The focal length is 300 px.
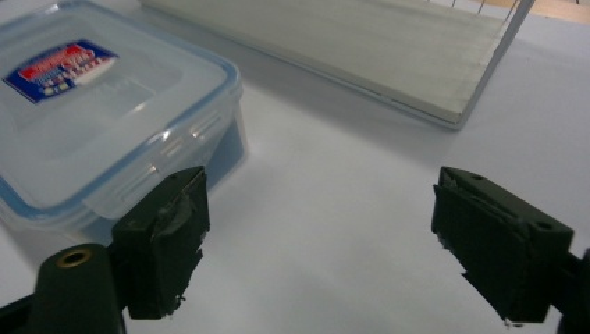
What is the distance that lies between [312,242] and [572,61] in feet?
0.945

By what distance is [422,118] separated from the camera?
234 mm

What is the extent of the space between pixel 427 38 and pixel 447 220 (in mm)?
242

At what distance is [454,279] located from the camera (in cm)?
16.3

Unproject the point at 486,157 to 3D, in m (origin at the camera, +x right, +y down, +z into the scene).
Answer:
(0.134, -0.006, 0.210)

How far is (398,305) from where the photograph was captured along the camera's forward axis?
0.157 meters

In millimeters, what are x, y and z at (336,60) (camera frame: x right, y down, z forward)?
(36, -92, 263)

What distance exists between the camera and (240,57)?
0.297 metres

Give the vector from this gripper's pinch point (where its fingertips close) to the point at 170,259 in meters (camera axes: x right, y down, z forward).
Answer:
(-0.038, 0.015, -0.042)

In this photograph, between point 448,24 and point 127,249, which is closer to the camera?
point 127,249

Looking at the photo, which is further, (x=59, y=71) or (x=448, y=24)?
(x=448, y=24)

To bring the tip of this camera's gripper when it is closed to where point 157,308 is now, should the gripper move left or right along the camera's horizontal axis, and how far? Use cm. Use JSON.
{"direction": "left", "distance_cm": 3.9}

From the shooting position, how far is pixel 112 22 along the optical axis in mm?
206

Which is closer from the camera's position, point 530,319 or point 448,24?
point 530,319

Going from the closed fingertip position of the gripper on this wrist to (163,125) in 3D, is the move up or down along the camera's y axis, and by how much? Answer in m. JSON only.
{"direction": "up", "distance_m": 0.026}

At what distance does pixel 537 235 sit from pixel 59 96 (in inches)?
8.15

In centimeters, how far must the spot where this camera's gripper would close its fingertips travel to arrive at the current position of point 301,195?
8.7

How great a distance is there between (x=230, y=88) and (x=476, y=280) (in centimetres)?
13.7

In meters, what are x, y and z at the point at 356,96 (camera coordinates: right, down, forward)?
(0.052, -0.059, 0.254)

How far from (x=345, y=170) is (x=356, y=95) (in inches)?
3.12

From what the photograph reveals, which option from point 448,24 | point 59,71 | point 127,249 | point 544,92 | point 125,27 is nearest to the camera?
point 127,249

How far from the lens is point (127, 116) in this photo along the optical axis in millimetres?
150

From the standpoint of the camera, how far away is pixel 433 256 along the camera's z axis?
0.171 metres

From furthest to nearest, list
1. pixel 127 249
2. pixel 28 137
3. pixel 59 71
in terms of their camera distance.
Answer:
pixel 59 71 > pixel 28 137 > pixel 127 249

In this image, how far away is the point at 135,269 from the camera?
6.5cm

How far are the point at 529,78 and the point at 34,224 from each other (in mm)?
348

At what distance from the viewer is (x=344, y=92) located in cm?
25.8
